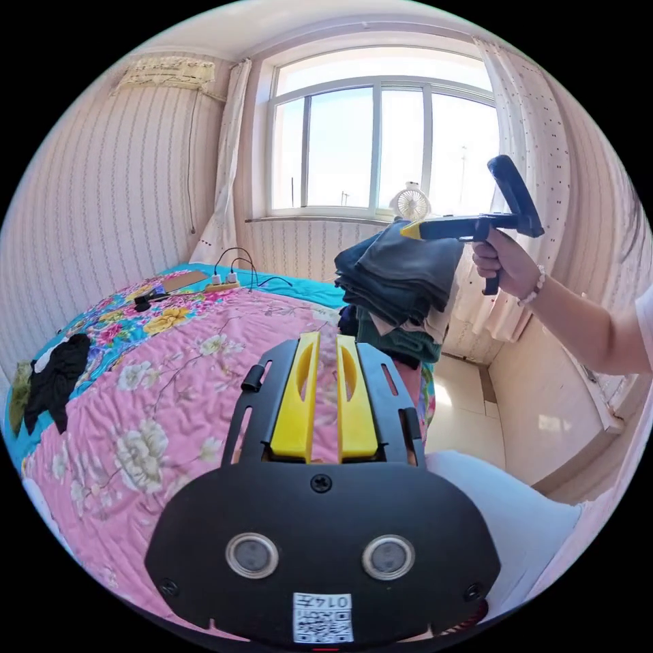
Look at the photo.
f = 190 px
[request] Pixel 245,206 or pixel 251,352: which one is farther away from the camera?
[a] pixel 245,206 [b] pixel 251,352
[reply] [a]
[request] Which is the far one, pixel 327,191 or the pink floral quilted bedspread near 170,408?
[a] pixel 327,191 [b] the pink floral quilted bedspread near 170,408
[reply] [a]
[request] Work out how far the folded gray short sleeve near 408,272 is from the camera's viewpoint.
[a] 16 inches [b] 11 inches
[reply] [a]
